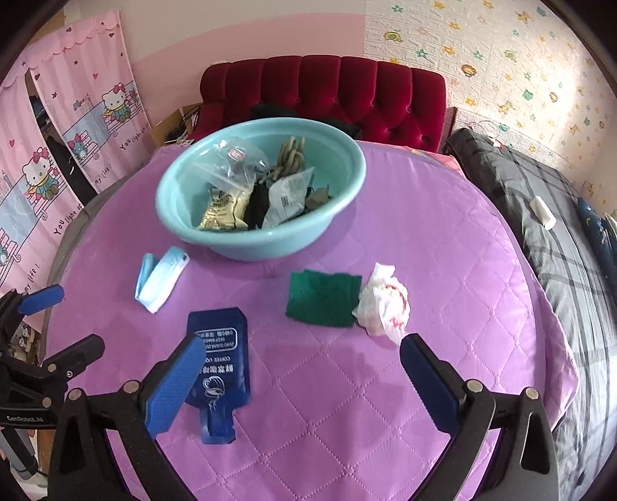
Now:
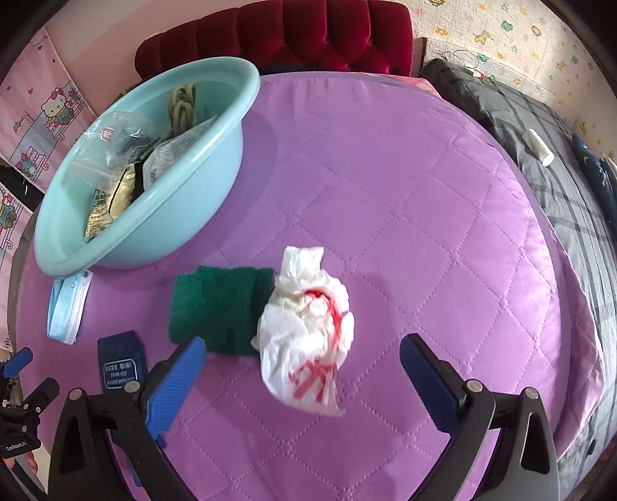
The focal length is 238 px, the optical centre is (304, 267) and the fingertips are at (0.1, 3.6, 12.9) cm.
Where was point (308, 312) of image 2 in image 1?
[391, 295]
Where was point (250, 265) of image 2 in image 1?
[346, 272]
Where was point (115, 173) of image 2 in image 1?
[240, 186]
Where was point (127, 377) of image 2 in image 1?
[224, 342]
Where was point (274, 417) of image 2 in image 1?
[354, 369]
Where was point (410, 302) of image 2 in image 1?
[437, 305]
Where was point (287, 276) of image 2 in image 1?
[377, 276]
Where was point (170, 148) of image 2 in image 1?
[287, 183]
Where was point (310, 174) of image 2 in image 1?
[378, 225]
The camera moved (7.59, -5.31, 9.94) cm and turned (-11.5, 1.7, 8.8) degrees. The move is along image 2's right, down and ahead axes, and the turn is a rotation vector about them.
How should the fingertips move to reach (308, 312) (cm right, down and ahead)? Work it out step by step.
In image 1: (391, 295)
Lens distortion: small
Without the rotation = (391, 295) rotated by (11.5, -1.7, -8.8) degrees = (383, 234)
Disparity in y = 234 − 312 = -78 px
Pixels from centre = 234 − 267 = -33 px
Depth = (focal length × move down − pixels from centre × move ahead) / disparity = (238 × (-5.31) − (-33) × 9.94) / (-78) = (-1263.78 − (-328.02)) / (-78) = -935.76 / (-78) = 12.0 cm
Right of the camera = (x − centre x) × depth / focal length = (308 − 304) × 12.0 / 238 = 0.2 cm
Down from the camera = (y − centre y) × depth / focal length = (312 − 267) × 12.0 / 238 = 2.3 cm
Offset = (right, down, depth) − fingertips = (0.2, 2.3, 12.0) − (0.1, 3.6, 12.9) = (0.1, -1.3, -0.9) cm
Would the fingertips close on that exact spot? maybe
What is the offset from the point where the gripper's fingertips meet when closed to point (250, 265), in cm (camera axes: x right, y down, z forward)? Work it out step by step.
In image 1: (346, 272)
Lens distortion: small
Without the rotation = (346, 272) rotated by (11.5, -1.7, -8.8) degrees = (336, 218)
Disparity in x = 336 − 250 = 86 px
Pixels from centre = 336 − 304 = 32 px
Depth = (focal length × move right − pixels from centre × move ahead) / disparity = (238 × 7.59 − 32 × 9.94) / 86 = (1806.42 − 318.08) / 86 = 1488.34 / 86 = 17.3 cm
Right of the camera = (x − centre x) × depth / focal length = (250 − 304) × 17.3 / 238 = -3.9 cm
Down from the camera = (y − centre y) × depth / focal length = (265 − 267) × 17.3 / 238 = -0.1 cm
Offset = (right, down, depth) − fingertips = (-3.9, -0.1, 17.3) − (0.1, 3.6, 12.9) = (-4.0, -3.7, 4.4) cm
Would the fingertips close on that exact spot? no
